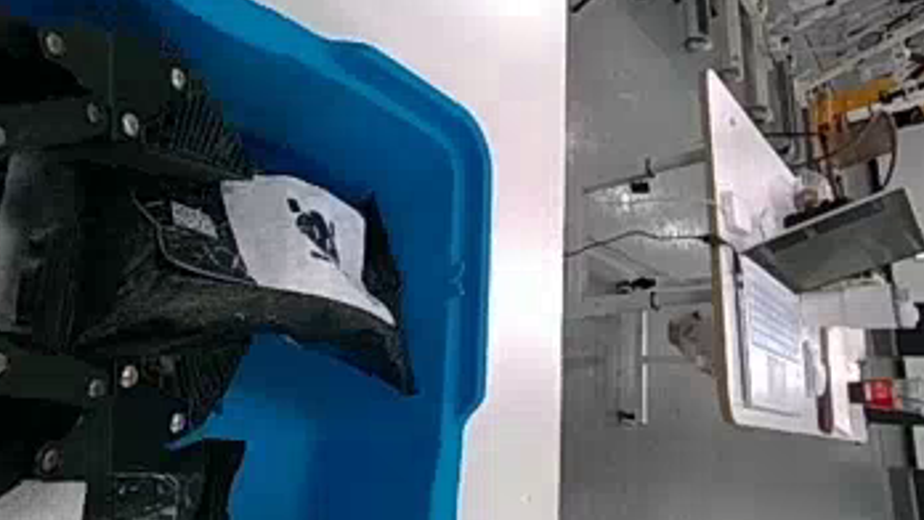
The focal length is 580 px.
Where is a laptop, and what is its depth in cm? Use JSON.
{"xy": [856, 240], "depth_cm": 93.1}
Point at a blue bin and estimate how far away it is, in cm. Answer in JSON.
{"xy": [343, 494], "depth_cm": 23.4}
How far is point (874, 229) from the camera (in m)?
0.902
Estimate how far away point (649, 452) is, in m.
2.191
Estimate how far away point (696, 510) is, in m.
2.458
